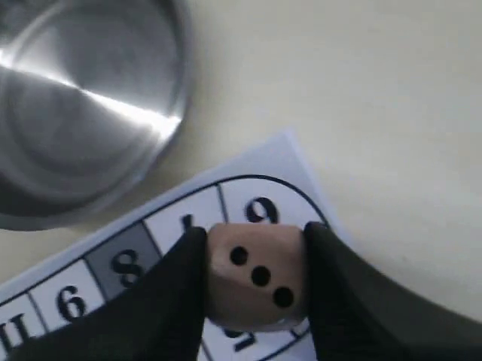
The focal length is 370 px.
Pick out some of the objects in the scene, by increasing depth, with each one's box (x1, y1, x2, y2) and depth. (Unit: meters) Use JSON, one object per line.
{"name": "white number board", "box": [0, 133, 333, 361], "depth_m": 0.235}
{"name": "metal bowl", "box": [0, 0, 191, 230], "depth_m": 0.253}

